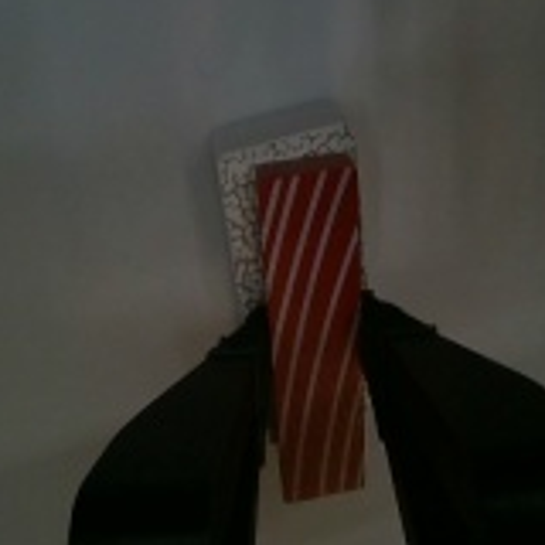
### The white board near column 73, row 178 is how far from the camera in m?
0.146m

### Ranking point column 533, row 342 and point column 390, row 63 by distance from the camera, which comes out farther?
Point column 533, row 342

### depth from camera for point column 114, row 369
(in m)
0.168m

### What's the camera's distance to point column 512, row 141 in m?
0.157m

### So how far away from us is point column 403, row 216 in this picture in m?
0.161m

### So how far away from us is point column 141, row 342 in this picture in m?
0.166m

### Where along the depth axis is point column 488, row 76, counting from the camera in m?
0.150m

